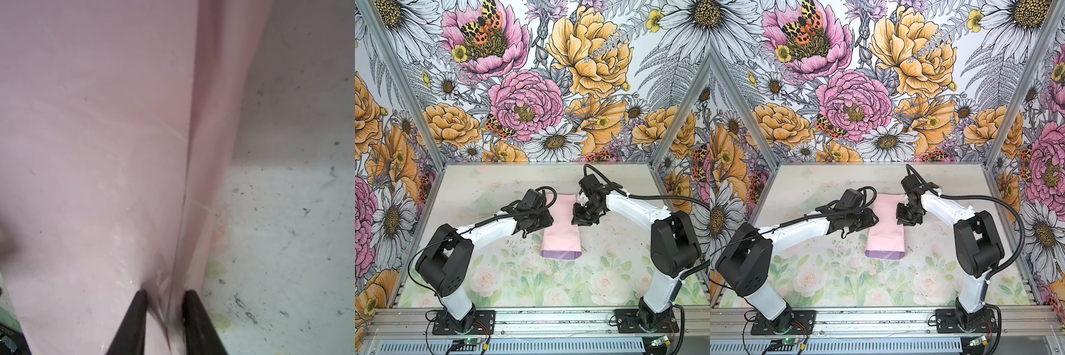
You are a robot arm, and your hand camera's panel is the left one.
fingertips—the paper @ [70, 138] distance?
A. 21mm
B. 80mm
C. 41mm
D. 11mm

B

